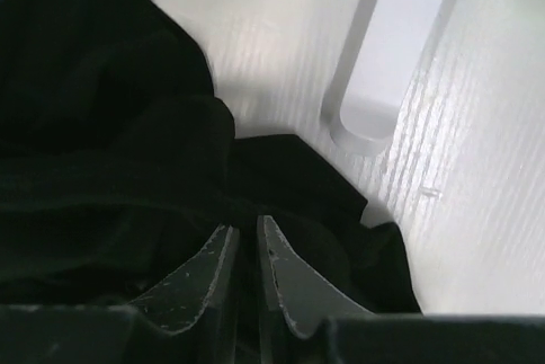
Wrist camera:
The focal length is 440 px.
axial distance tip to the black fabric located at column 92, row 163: 22 mm
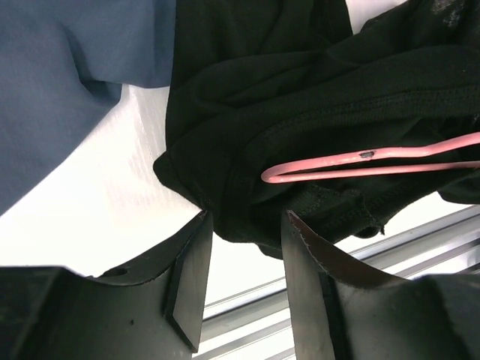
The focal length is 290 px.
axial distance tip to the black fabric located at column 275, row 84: 48 mm
